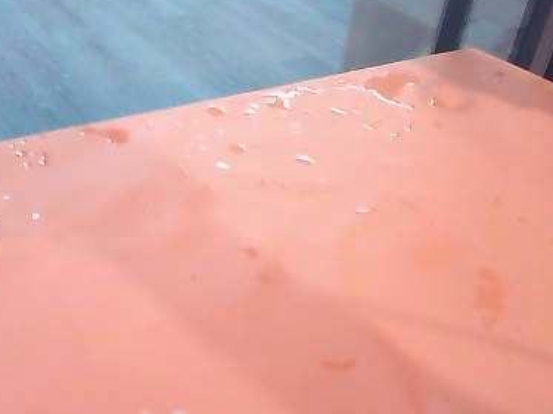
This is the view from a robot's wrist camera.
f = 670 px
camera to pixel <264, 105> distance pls 0.576 meters
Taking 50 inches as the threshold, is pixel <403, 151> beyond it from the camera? No
